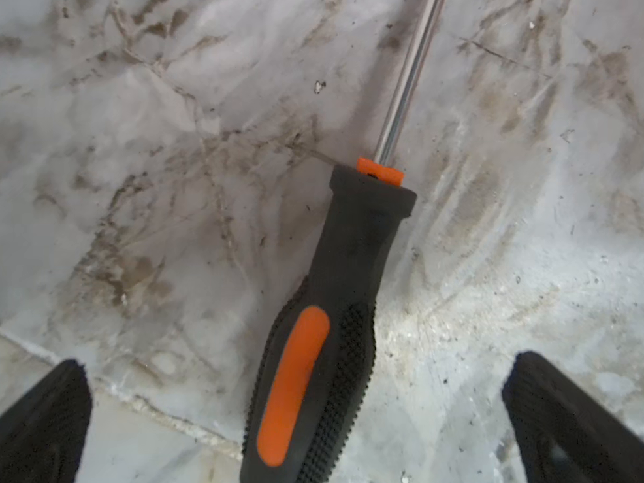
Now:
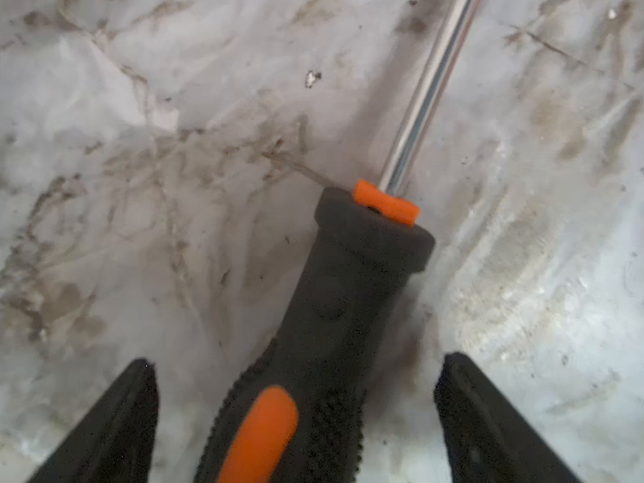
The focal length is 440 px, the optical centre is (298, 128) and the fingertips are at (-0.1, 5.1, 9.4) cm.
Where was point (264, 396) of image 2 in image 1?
[304, 313]
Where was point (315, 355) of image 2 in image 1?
[339, 280]
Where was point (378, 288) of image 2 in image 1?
[380, 229]
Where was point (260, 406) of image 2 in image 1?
[302, 321]
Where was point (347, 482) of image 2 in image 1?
[367, 368]
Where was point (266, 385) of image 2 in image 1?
[304, 306]
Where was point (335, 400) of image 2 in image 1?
[355, 310]
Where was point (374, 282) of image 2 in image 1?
[377, 225]
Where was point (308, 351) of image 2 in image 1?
[334, 277]
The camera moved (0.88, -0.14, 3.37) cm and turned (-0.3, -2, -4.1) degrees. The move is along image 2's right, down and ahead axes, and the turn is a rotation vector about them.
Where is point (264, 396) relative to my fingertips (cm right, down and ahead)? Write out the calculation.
In image 1: (304, 313)
Lens distortion: small
With the camera's turn undone = (304, 313) rotated by (0.3, 2, 4.1) degrees = (306, 311)
Parallax in y = 311 - 396 = -85 px
Pixels from centre = 311 - 128 = 183 px
Depth = (focal length * move down - pixels from centre * move ahead) / parallax = (440 * (-0.14) - 183 * 3.37) / (-85) = (-61.6 - 616.71) / (-85) = -678.31 / (-85) = 8.0 cm
Right of the camera ~ -0.6 cm
Down from the camera ~ 4.5 cm
Offset = (right, down, depth) - fingertips = (-0.6, 4.5, 8.0) - (-0.1, 5.1, 9.4) = (-0.5, -0.6, -1.4) cm
Between the fingers? maybe
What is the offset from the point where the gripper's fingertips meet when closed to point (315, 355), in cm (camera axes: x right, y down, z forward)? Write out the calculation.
In image 1: (339, 280)
Lens distortion: small
With the camera's turn undone = (339, 280) rotated by (0.3, 2, 4.1) degrees = (344, 281)
Parallax in y = 281 - 355 = -74 px
Pixels from centre = 281 - 128 = 153 px
Depth = (focal length * move down - pixels from centre * move ahead) / parallax = (440 * (-0.14) - 153 * 3.37) / (-74) = (-61.6 - 515.61) / (-74) = -577.21 / (-74) = 7.8 cm
Right of the camera ~ 0.3 cm
Down from the camera ~ 3.8 cm
Offset = (right, down, depth) - fingertips = (0.3, 3.8, 7.8) - (-0.1, 5.1, 9.4) = (0.4, -1.3, -1.6) cm
Between the fingers? no
